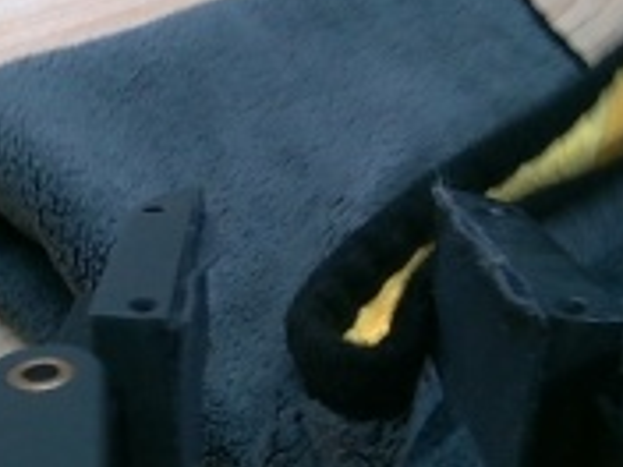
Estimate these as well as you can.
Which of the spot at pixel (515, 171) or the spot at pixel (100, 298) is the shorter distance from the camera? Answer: the spot at pixel (100, 298)
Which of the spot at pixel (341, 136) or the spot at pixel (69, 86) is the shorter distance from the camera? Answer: the spot at pixel (69, 86)
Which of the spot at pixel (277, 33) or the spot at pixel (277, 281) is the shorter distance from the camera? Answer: the spot at pixel (277, 281)
